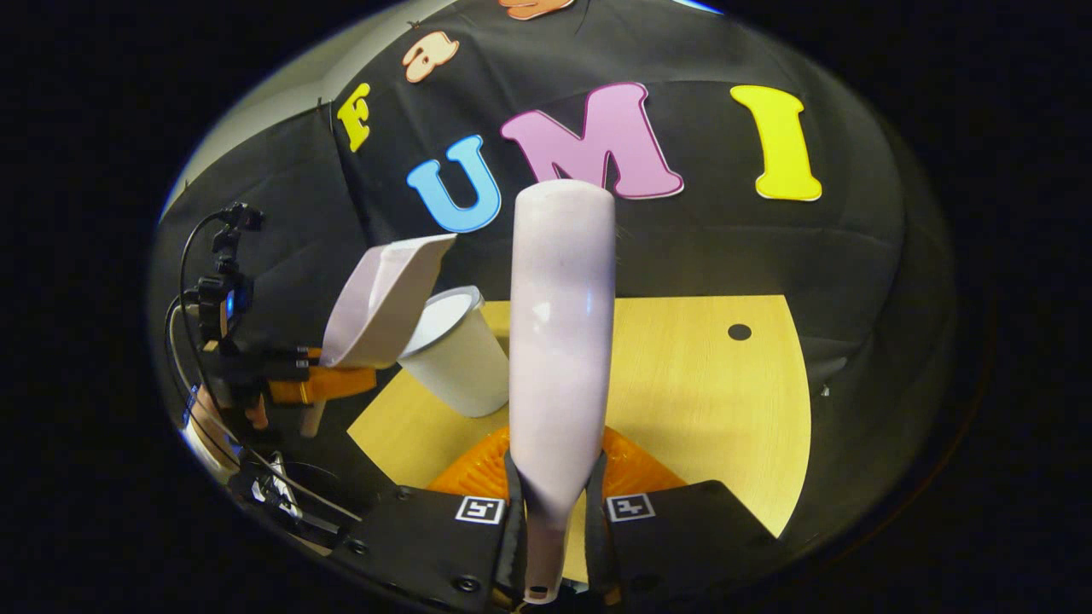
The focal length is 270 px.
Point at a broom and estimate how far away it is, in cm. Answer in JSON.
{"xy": [558, 341], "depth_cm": 8.9}
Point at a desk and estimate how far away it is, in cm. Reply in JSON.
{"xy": [700, 383], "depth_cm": 41.9}
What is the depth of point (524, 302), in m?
0.094
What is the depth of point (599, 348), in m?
0.092
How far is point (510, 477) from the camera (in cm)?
8.7
